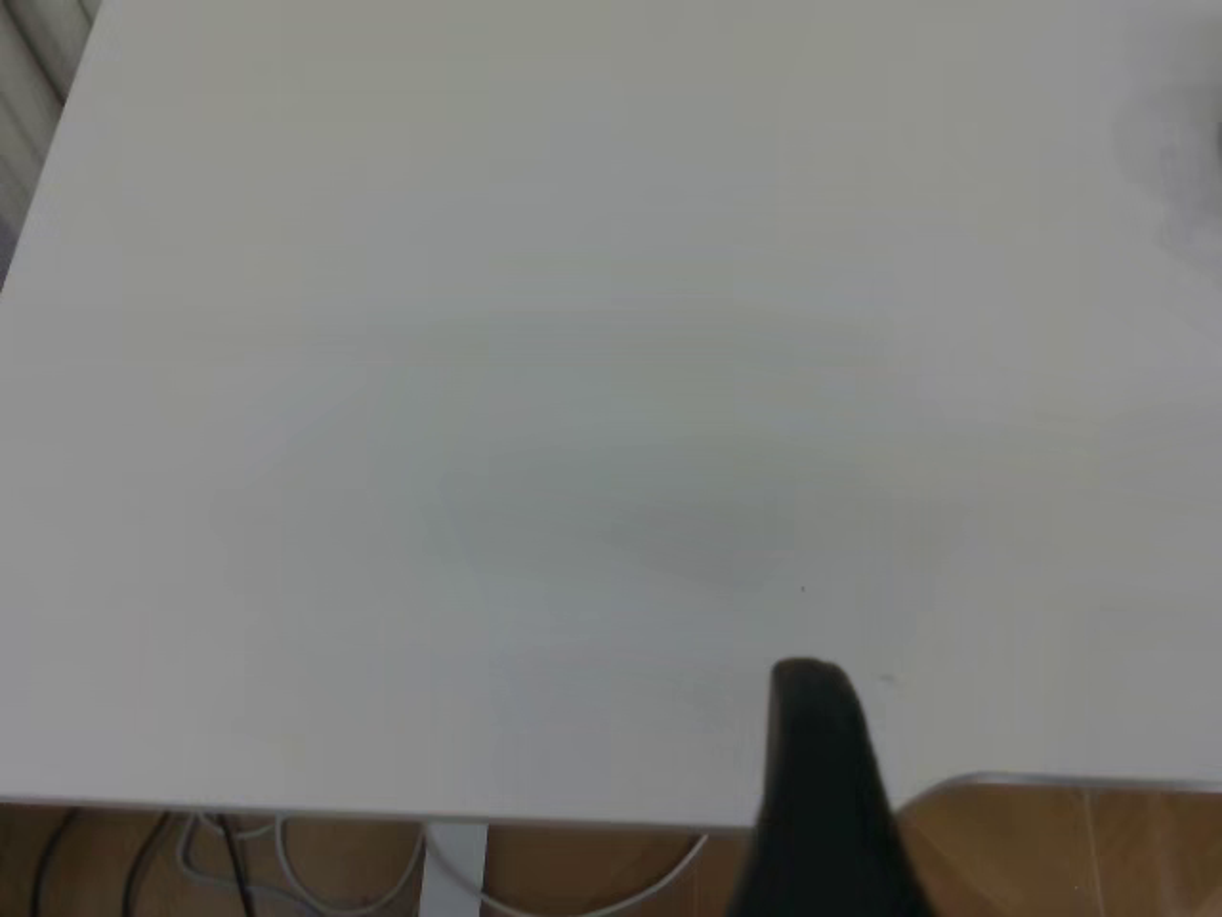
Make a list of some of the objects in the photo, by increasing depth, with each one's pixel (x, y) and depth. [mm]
1. white curtain: [42, 42]; 639 mm
2. white cable: [189, 870]; 1305 mm

